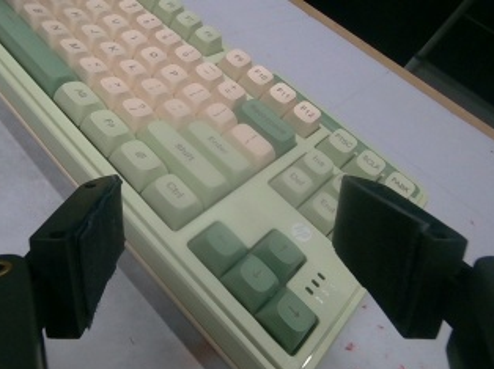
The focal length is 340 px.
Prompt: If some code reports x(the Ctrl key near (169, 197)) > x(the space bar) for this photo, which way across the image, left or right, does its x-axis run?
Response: right

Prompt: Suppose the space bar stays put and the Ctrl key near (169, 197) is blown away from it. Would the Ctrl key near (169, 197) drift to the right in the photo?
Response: yes

